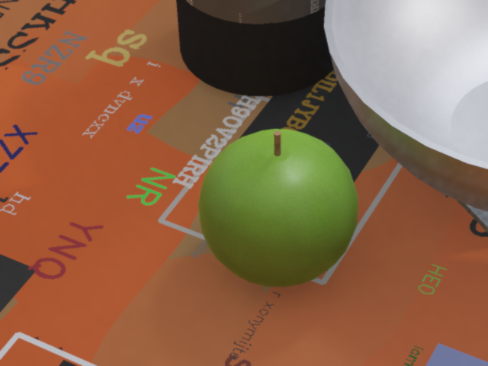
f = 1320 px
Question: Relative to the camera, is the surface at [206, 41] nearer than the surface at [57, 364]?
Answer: No.

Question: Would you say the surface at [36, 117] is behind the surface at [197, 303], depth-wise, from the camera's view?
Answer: Yes.

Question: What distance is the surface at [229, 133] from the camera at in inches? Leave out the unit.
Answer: 22.4

